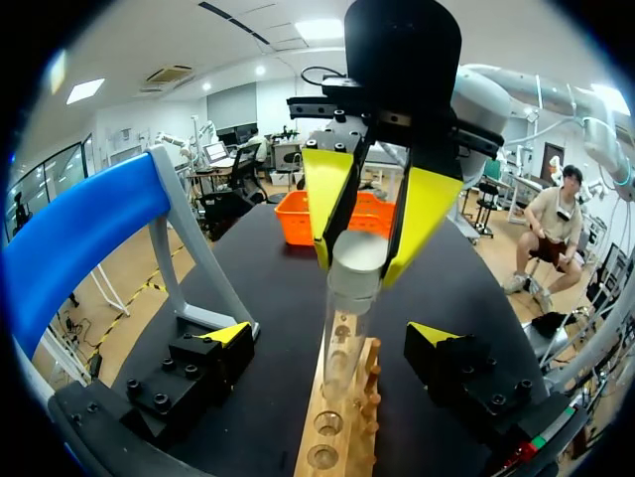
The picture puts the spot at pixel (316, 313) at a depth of 32.1 cm.
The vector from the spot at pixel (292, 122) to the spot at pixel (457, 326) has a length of 544.5 cm.
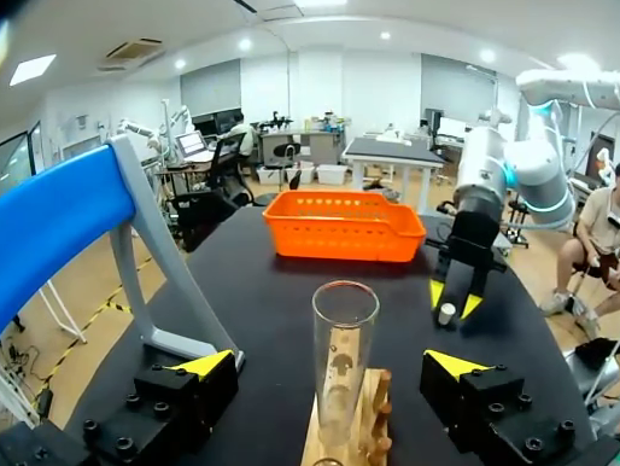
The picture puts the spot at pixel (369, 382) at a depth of 23.2 cm.
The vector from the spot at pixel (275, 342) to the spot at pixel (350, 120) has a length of 506.7 cm.
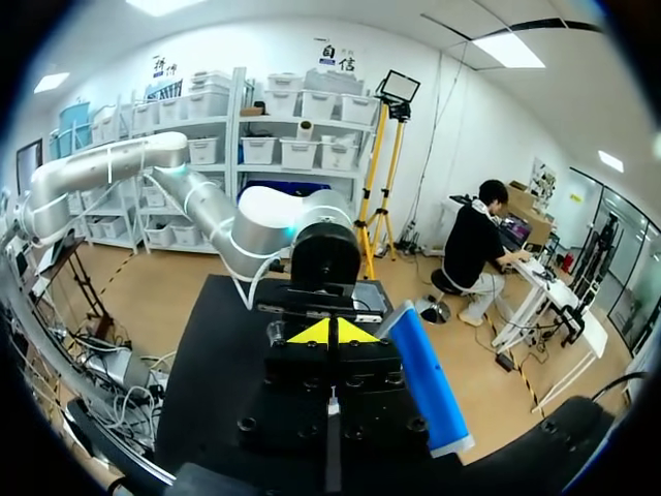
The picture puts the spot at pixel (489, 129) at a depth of 214.1 cm.
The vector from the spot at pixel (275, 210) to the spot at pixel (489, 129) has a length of 321.6 cm.
